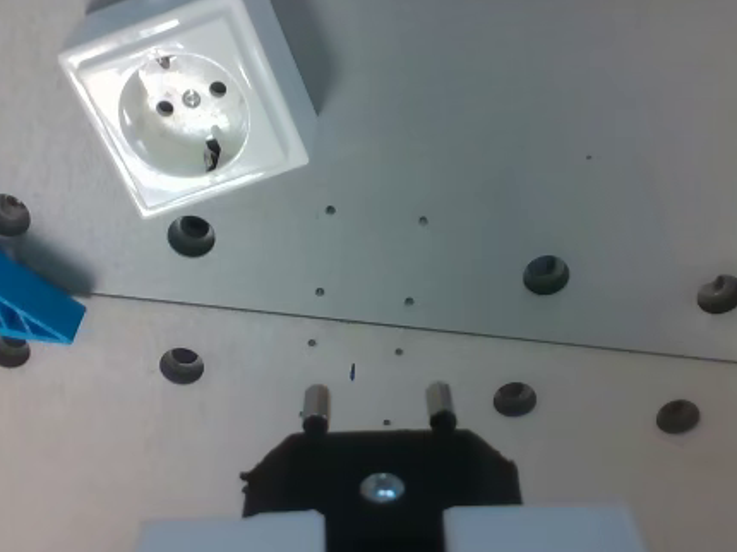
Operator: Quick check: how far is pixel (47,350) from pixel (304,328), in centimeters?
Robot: 10.7 cm
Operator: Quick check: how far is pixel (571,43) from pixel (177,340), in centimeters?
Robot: 19.5 cm
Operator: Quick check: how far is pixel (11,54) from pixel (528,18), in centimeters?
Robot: 18.2 cm
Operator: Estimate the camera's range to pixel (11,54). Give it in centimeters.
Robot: 36.6 cm
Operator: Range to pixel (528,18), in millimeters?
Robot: 361 mm
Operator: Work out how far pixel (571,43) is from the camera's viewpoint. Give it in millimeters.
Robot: 366 mm
